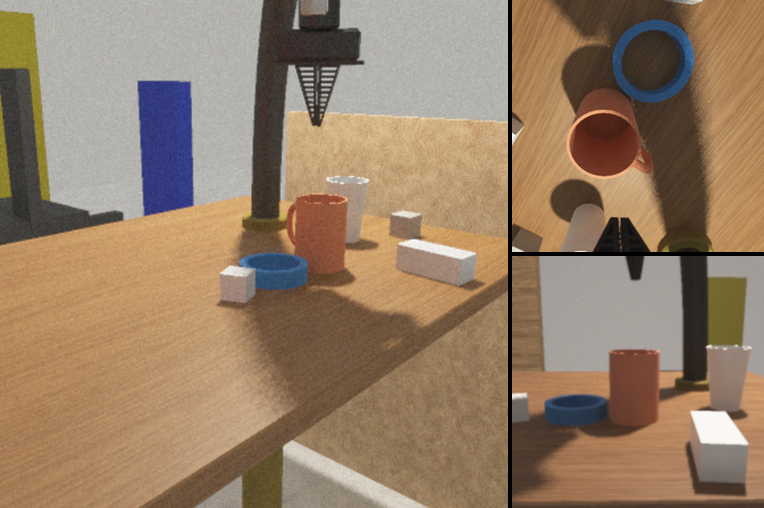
Prompt: Let me know the depth of the cube @ column 525, row 242. Reply in plain English.
Response: That's 393 mm.

Prompt: Of the surface at column 524, row 232 and the cup @ column 584, row 229, which is a longer way from the camera? Reply in plain English.
Response: The farther one is the surface at column 524, row 232.

Prompt: Give me the depth of the surface at column 704, row 161. Reply in plain English.
Response: 401 mm, roughly.

